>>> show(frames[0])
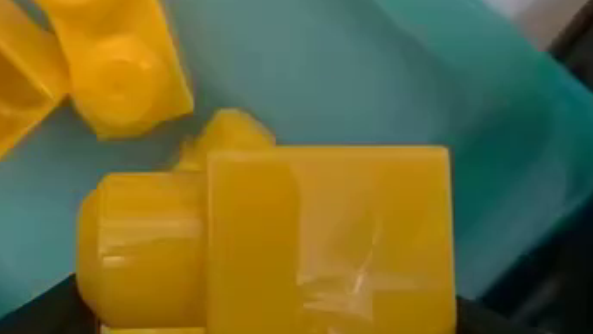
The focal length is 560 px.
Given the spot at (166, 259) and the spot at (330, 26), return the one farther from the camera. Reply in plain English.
Of the spot at (166, 259) and the spot at (330, 26), the camera is farther from the spot at (330, 26).

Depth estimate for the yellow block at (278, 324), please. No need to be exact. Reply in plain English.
From the lens, the yellow block at (278, 324) is about 3 inches away.

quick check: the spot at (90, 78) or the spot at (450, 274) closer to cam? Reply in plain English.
Depth-wise, of the spot at (90, 78) and the spot at (450, 274), the nearer is the spot at (450, 274).

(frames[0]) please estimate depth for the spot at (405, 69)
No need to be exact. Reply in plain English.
In camera coordinates, the spot at (405, 69) has a depth of 9 inches.

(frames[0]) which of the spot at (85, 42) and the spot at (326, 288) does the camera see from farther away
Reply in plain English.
Of the spot at (85, 42) and the spot at (326, 288), the more distant from the viewpoint is the spot at (85, 42).

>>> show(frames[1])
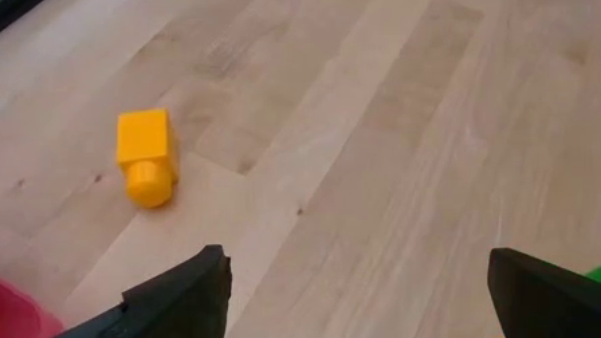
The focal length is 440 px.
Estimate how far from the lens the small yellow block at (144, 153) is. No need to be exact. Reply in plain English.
The camera is separated from the small yellow block at (144, 153) by 11 inches.

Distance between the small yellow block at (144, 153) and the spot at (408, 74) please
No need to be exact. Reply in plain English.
A straight line from the small yellow block at (144, 153) to the spot at (408, 74) would be 8 inches long.

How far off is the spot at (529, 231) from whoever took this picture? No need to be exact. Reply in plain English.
The z-distance from the camera to the spot at (529, 231) is 11 inches.

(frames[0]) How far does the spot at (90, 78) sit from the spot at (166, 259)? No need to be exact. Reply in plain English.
The real-world distance between the spot at (166, 259) and the spot at (90, 78) is approximately 4 inches.

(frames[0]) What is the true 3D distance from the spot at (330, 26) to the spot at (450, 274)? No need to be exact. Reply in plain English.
The real-world distance between the spot at (330, 26) and the spot at (450, 274) is approximately 6 inches.

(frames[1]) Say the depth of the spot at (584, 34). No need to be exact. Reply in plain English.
The camera sees the spot at (584, 34) at a depth of 15 inches.

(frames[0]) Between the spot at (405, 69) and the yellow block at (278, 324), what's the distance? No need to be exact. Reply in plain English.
The distance separating the spot at (405, 69) and the yellow block at (278, 324) is roughly 6 inches.

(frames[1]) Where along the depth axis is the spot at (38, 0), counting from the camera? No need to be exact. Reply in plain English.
The camera is separated from the spot at (38, 0) by 16 inches.

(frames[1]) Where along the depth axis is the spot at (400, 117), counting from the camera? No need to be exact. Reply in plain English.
Measured from the camera, the spot at (400, 117) is 13 inches away.

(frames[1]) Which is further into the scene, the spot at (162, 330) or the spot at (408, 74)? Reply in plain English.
Of the two, the spot at (162, 330) and the spot at (408, 74), the farther is the spot at (408, 74).

